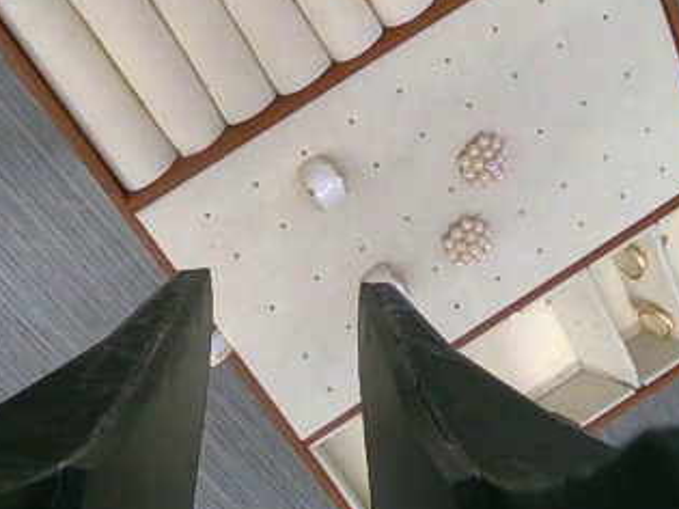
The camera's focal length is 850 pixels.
Query: How far does the surface at (251, 132) sit from the surface at (203, 458)? Roughly is fine.
Result: Around 117 mm.
Query: depth of the surface at (203, 458) relative to the surface at (251, 132), how much more
Roughly is fine.
Result: Around 65 mm.
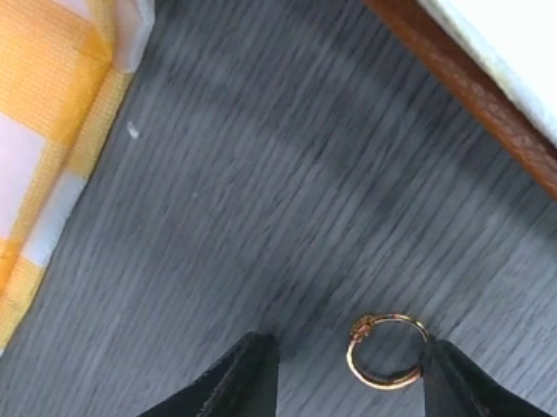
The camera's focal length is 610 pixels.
Query: How far does the surface at (414, 372) sit from the surface at (344, 243)? Roughly is fine.
Result: Around 38 mm.
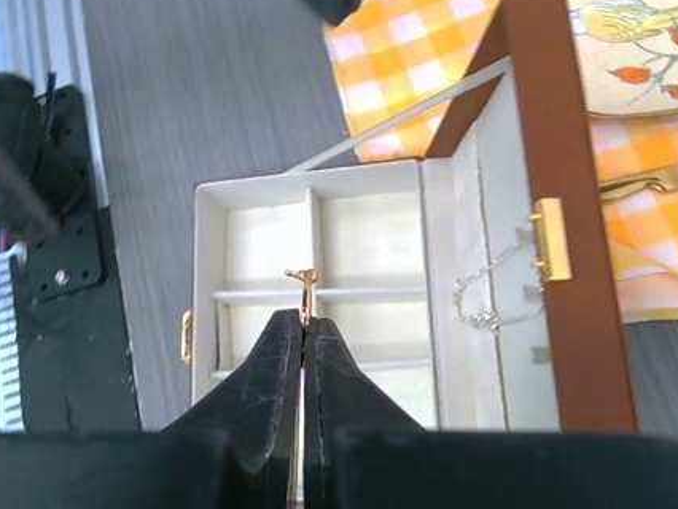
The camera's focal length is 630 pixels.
Query: How far does the surface at (268, 395) sit from the surface at (129, 126)? Roughly is fine.
Result: Around 518 mm.
